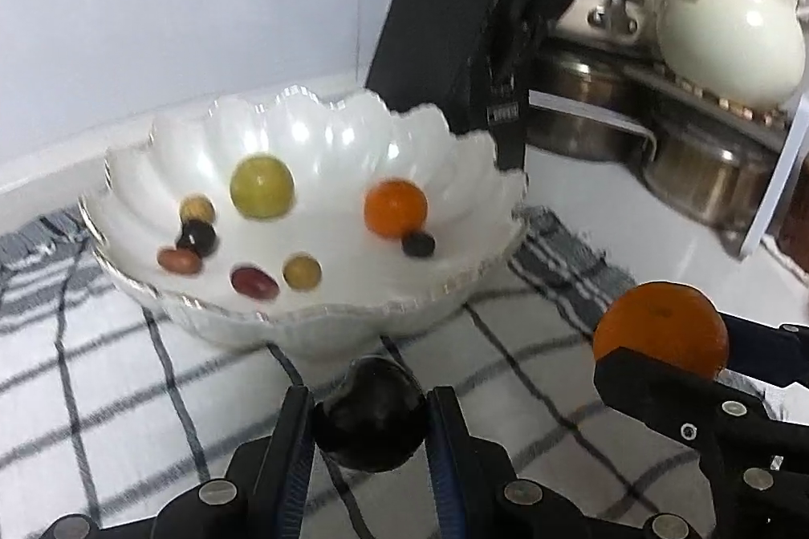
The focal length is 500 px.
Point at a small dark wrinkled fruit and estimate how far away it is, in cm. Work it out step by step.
Location: (252, 281)
Endpoints: (231, 271), (277, 294)
Size in the image = sqrt((277 - 231)^2 + (294 - 271)^2) = 51 px
True size ≈ 3.2 cm
Depth = focal length * true size / size in the image = 500 * 3.2 / 51 = 31.4 cm
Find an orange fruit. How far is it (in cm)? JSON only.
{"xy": [666, 322], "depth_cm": 13.0}
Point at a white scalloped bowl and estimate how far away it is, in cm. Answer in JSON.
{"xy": [336, 147], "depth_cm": 40.8}
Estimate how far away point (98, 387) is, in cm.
24.4
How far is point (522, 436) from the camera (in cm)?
23.6
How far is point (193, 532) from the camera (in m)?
0.064
